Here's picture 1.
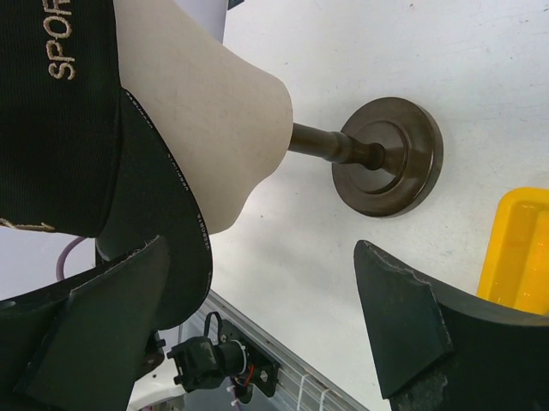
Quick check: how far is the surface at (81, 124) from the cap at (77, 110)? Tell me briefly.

Somewhere around 7 millimetres.

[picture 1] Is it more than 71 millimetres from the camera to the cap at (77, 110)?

Yes

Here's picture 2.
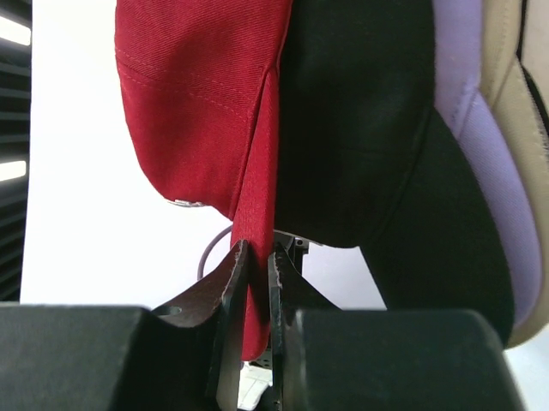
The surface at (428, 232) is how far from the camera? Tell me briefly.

That's 154 millimetres.

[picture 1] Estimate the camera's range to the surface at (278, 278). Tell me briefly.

Approximately 609 millimetres.

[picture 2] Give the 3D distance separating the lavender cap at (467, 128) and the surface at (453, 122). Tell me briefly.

Best guess: 6 millimetres.

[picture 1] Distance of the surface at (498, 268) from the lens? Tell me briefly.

290 millimetres from the camera.

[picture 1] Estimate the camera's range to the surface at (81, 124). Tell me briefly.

Its depth is about 168 millimetres.

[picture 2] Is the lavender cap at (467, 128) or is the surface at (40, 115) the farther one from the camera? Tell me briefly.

The surface at (40, 115) sits farther back.

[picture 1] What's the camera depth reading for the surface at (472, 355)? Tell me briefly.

Its depth is about 62 millimetres.

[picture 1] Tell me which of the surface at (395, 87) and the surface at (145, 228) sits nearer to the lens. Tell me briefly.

I'd say the surface at (145, 228).

